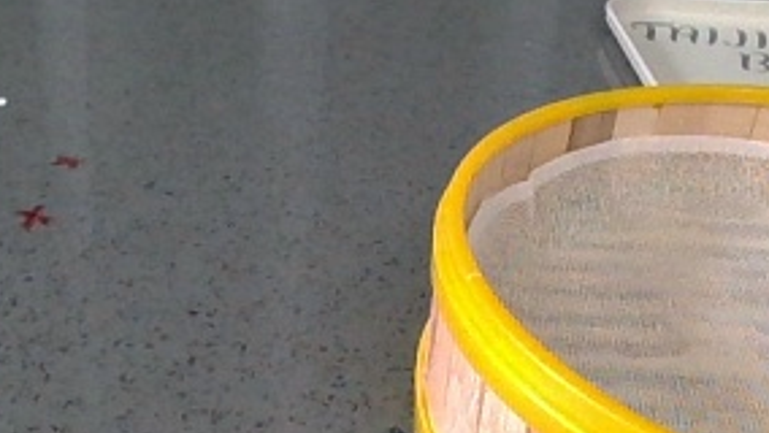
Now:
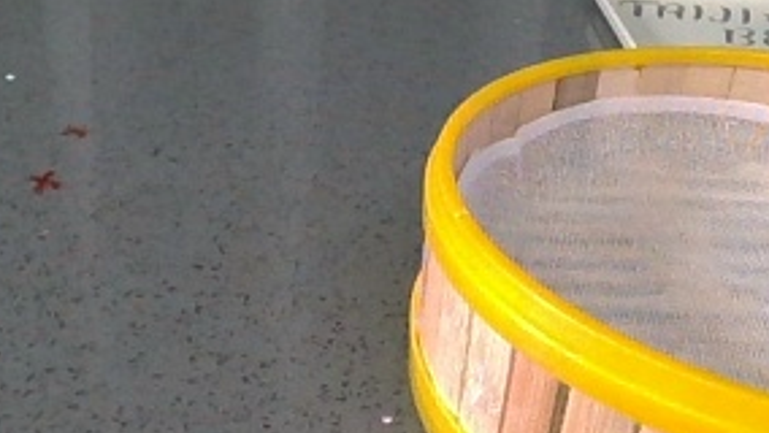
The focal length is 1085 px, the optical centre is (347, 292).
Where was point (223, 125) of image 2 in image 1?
[221, 155]
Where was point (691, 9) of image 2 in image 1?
[706, 32]
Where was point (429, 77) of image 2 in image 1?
[435, 103]
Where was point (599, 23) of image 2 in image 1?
[611, 45]
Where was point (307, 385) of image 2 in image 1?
out of view
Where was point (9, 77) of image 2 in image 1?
[0, 101]
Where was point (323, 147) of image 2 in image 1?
[325, 180]
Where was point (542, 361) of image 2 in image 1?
out of view
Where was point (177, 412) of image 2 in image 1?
out of view
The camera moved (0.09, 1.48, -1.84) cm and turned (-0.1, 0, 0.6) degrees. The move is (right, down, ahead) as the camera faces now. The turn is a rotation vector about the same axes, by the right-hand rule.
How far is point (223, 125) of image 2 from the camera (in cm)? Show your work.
Match in image 1: (221, 155)
Lens distortion: small
Corrected for the turn = (221, 155) rotated by (0.1, 0, -0.6) degrees = (220, 154)
Parallax in y = 154 - 125 = 29 px
Pixels from centre = 154 - 292 = -138 px
Depth = (focal length * move down - pixels from centre * move ahead) / parallax = (1085 * 1.48 - (-138) * (-1.84)) / 29 = (1605.8 - 253.92) / 29 = 1351.88 / 29 = 46.6 cm
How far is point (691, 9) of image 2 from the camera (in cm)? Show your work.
Match in image 1: (706, 32)
Lens distortion: small
Corrected for the turn = (706, 32) rotated by (0.1, 0, -0.6) degrees = (703, 26)
Parallax in y = 26 - 9 = 17 px
Pixels from centre = 26 - 292 = -266 px
Depth = (focal length * move down - pixels from centre * move ahead) / parallax = (1085 * 1.48 - (-266) * (-1.84)) / 17 = (1605.8 - 489.44) / 17 = 1116.36 / 17 = 65.7 cm
